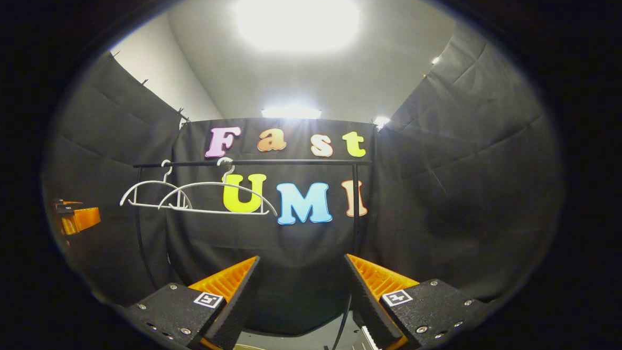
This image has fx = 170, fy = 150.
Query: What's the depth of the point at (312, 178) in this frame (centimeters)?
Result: Approximately 118.4 cm.
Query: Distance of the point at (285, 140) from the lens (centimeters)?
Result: Close to 130.9 cm.
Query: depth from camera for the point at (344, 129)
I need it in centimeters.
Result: 146.0 cm, roughly.
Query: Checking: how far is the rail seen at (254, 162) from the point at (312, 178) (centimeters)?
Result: My estimate is 72.0 cm.
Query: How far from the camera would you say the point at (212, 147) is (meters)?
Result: Around 1.186 m.
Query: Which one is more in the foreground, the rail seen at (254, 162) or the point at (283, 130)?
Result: That would be the rail seen at (254, 162).
